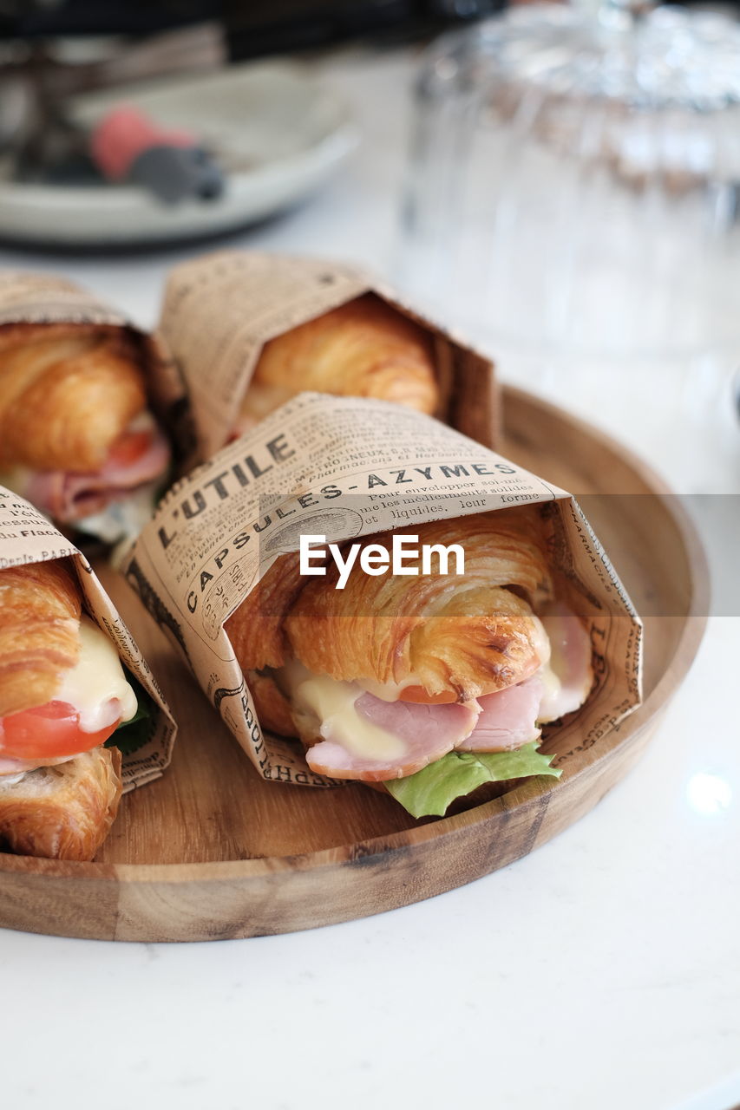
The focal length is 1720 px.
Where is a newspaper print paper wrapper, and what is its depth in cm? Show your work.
Pixel: (341, 504)
Opposite edges: (146, 526), (612, 571)
Apparent span = sqrt((612 - 146)**2 + (571 - 526)**2) = 468 px
Real span ~ 13.2 cm
Depth = focal length * real span / apparent span = 1720 * 13.2 / 468 = 48.5 cm
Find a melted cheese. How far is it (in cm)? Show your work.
Pixel: (340, 714)
Opposite edges: (284, 667), (400, 758)
Apparent span = sqrt((400 - 284)**2 + (758 - 667)**2) = 147 px
Real span ~ 4.1 cm
Depth = focal length * real span / apparent span = 1720 * 4.1 / 147 = 48.0 cm
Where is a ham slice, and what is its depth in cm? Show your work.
Pixel: (454, 721)
Opposite edges: (307, 756), (592, 672)
Apparent span = sqrt((592 - 307)**2 + (756 - 672)**2) = 297 px
Real span ~ 8.1 cm
Depth = focal length * real span / apparent span = 1720 * 8.1 / 297 = 46.9 cm
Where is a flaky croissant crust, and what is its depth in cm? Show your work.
Pixel: (409, 614)
Opposite edges: (232, 638), (549, 594)
Apparent span = sqrt((549 - 232)**2 + (638 - 594)**2) = 320 px
Real span ~ 8.9 cm
Depth = focal length * real span / apparent span = 1720 * 8.9 / 320 = 47.8 cm
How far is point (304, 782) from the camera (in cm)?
47.7
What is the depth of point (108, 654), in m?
0.47
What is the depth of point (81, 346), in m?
0.60
